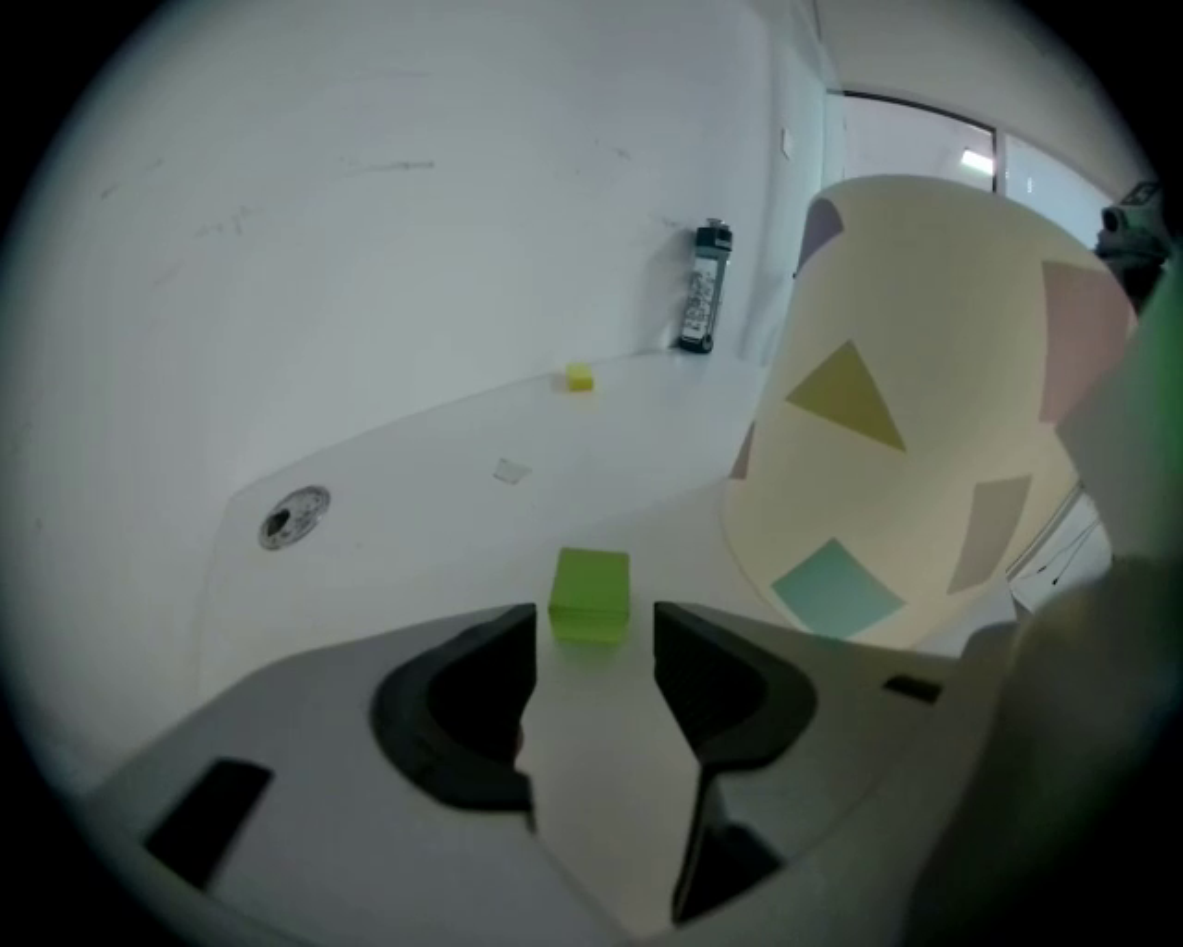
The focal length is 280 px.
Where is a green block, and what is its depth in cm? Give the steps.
Position in the image: (588, 594)
Opposite edges: (549, 593), (629, 600)
Size in the image = sqrt((629 - 549)**2 + (600 - 593)**2) = 80 px
Real size ~ 3.3 cm
Depth = focal length * real size / size in the image = 280 * 3.3 / 80 = 11.6 cm
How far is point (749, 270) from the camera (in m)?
0.622
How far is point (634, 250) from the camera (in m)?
0.357
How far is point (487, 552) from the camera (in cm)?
15.4
